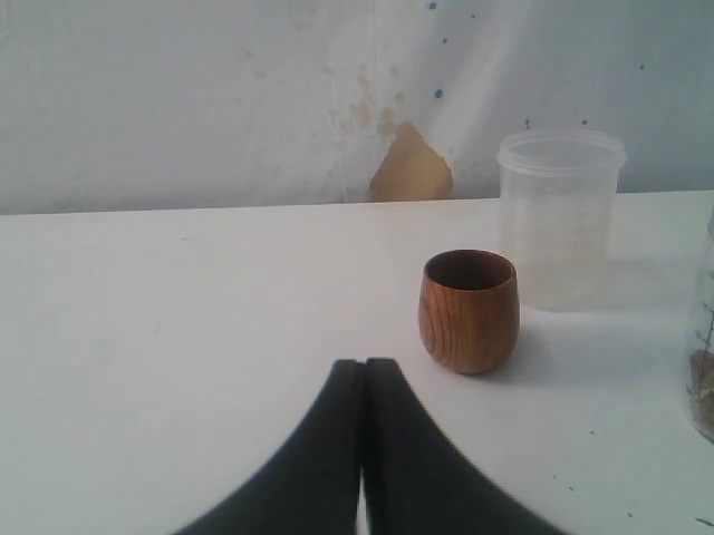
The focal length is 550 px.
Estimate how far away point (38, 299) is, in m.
0.568
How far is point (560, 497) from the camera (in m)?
0.319
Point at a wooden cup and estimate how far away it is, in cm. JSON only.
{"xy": [469, 311], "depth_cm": 38.4}
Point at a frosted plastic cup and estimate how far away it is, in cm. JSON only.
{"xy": [558, 217], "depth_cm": 46.3}
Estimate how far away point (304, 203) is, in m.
0.817
